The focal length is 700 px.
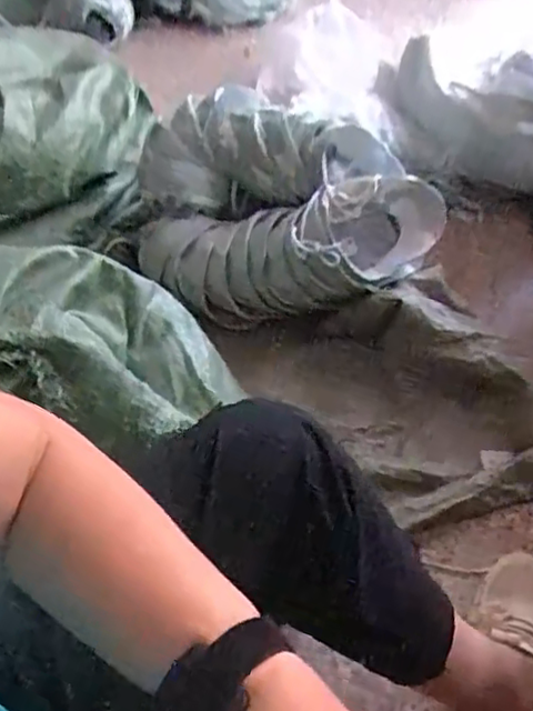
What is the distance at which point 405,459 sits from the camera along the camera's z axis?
988mm

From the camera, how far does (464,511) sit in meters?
0.930

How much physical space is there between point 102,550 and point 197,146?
93.1 cm

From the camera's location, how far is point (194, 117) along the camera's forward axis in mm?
1132

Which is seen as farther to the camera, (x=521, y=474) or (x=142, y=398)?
(x=521, y=474)

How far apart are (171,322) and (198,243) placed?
9.65 inches

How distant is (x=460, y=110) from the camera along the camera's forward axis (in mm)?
1370

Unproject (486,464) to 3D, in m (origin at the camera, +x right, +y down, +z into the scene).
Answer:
(0.317, 0.158, 1.001)

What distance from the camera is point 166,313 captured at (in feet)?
3.081

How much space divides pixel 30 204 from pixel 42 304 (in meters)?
0.514

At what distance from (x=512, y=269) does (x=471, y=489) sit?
67.6 cm

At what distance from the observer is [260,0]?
6.247 feet

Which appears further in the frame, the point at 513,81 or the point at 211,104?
the point at 513,81

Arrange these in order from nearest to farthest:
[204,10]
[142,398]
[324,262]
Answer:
[142,398]
[324,262]
[204,10]

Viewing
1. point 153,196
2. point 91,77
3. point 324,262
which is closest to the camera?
point 324,262

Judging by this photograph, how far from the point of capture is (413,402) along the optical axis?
3.630ft

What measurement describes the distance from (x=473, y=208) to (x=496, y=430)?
1.984 feet

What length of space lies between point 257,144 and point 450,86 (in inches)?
18.83

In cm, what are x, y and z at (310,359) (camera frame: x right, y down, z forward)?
(7.2, 0.7, 115.3)

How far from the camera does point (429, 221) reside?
109.3cm

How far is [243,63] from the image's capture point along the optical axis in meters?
1.874

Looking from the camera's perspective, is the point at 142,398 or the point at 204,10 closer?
the point at 142,398

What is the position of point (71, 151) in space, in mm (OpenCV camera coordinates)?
(-328, -341, 1217)
